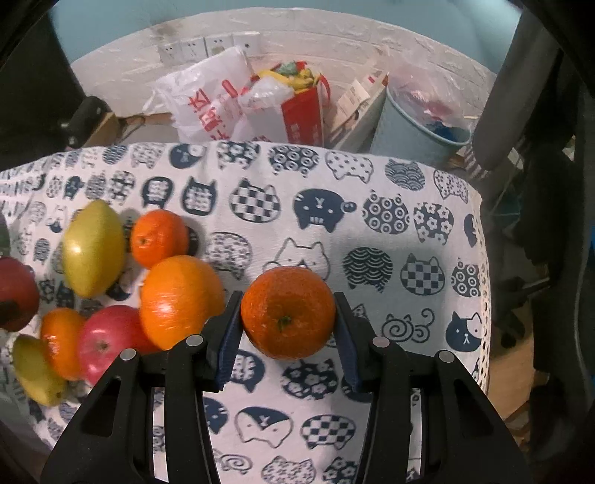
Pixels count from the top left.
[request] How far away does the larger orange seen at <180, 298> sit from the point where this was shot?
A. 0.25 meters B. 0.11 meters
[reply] B
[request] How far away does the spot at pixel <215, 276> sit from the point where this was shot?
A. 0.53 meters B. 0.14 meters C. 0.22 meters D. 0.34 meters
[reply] B
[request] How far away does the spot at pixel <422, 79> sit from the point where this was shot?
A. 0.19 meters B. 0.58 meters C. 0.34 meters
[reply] C
